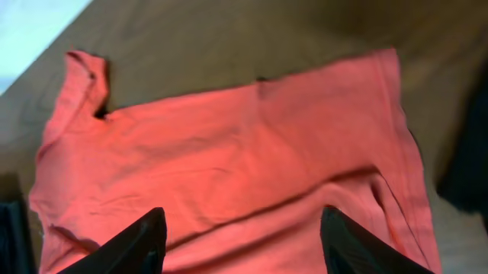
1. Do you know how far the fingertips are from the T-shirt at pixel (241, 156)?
209 mm.
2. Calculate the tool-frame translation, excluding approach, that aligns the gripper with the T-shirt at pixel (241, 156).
Left by 2 mm / down by 78 mm.
